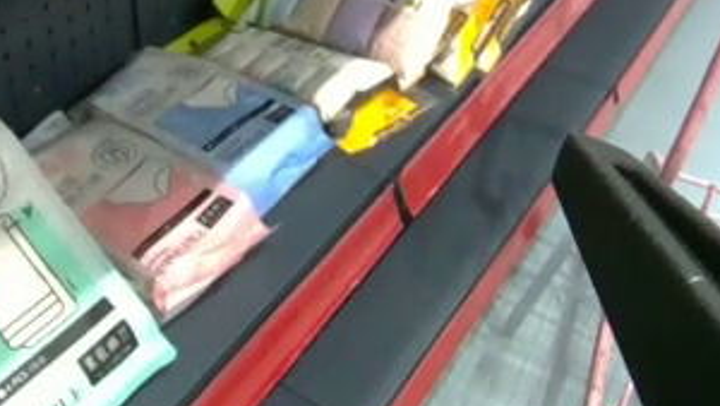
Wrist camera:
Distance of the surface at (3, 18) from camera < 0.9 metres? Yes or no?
yes

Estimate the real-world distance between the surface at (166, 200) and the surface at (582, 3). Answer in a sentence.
The actual distance between the surface at (166, 200) and the surface at (582, 3) is close to 0.614 metres.

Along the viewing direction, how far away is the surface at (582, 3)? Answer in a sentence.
The surface at (582, 3) has a depth from the camera of 0.983 metres.

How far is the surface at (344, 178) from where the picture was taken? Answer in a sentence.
The distance between the lens and the surface at (344, 178) is 0.676 metres.

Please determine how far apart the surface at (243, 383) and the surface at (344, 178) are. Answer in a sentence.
The estimated distance from the surface at (344, 178) to the surface at (243, 383) is 0.207 metres.

